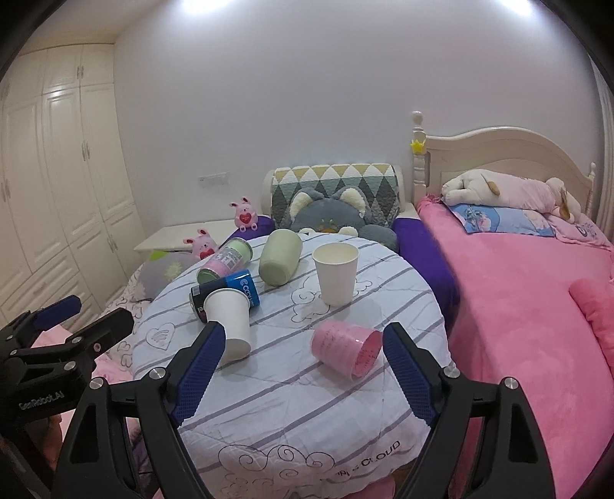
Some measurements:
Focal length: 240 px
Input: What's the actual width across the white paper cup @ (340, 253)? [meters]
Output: Around 0.058m
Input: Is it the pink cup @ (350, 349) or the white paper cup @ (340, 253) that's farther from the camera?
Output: The white paper cup
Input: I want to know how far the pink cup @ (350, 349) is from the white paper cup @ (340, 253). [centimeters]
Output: Around 17.8cm
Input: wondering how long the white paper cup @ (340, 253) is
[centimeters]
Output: Around 10.0cm
